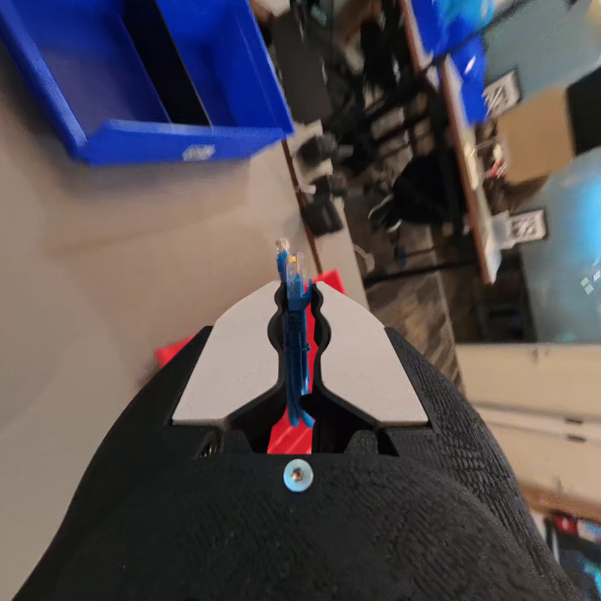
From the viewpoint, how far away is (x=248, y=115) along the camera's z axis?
43.5cm

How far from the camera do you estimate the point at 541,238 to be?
196.3cm

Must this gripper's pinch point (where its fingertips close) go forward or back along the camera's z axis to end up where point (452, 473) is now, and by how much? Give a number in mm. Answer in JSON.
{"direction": "back", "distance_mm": 91}

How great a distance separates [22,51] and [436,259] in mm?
4146

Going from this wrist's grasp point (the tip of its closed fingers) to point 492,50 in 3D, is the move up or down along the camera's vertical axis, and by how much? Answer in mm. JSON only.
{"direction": "up", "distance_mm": 2670}

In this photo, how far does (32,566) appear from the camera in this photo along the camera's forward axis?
0.23m

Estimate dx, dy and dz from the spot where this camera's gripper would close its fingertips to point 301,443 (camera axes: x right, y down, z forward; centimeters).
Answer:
(0.3, 21.6, 22.3)

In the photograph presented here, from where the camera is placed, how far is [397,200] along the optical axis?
200.5 centimetres

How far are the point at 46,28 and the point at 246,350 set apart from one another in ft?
1.49

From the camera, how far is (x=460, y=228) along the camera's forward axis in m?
1.45

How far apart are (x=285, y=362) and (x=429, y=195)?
1.75 m

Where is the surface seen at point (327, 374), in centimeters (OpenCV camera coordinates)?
(0.8, 2.2, 7.6)

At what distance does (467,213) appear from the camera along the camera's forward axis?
1.43 meters

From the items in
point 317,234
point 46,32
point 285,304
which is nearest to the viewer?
point 285,304

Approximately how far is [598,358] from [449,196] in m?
3.15

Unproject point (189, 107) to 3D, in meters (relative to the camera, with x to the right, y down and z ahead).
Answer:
(-0.145, -0.253, 0.330)

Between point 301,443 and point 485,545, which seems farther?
point 301,443

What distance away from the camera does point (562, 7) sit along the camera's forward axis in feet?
7.76

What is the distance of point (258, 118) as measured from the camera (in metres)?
0.43

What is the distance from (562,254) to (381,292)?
7.388 ft

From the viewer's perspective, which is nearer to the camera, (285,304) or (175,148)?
(285,304)

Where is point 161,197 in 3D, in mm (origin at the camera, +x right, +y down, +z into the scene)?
(-190, -142, 346)

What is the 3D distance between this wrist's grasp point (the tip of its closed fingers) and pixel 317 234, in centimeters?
44.2

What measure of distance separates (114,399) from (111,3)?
0.48 m

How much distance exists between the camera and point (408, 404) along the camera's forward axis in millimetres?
68

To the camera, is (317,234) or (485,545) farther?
(317,234)

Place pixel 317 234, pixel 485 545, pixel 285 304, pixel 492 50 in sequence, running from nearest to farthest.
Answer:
pixel 485 545
pixel 285 304
pixel 317 234
pixel 492 50
